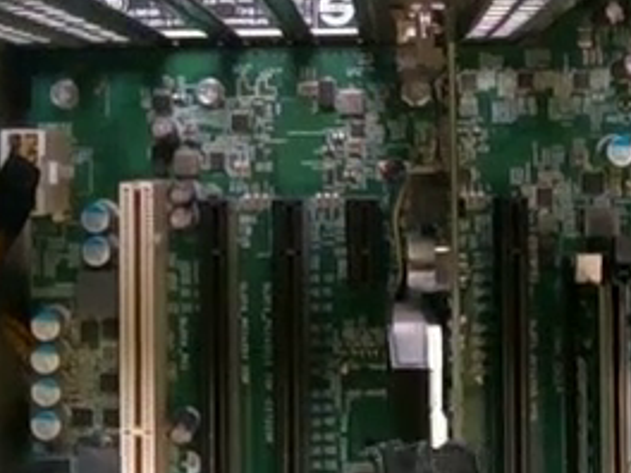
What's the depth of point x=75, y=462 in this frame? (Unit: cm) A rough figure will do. 28 cm
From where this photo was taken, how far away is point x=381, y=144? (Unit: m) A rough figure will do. 0.27 m
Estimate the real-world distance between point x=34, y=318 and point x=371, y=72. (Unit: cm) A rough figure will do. 12 cm
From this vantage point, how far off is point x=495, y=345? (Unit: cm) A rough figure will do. 27 cm
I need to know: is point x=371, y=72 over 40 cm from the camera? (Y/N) N
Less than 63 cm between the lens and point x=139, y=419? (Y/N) Y
